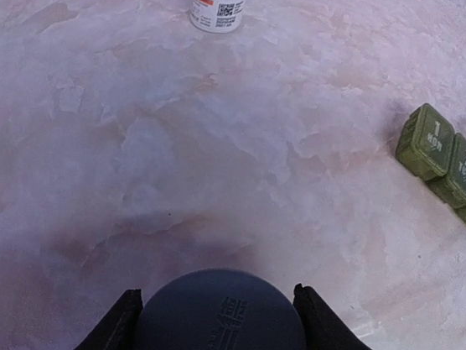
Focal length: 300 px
If you were moving the green pill organizer near (427, 138) instead, would you move it right or left, as the camera sees it, to put it dead centre? Format: JSON
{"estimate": "left"}
If I flick the green pill organizer near (427, 138) sideways toward whichever left-or-right border of the image is closest, does it go right or left? Format: JSON
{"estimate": "right"}
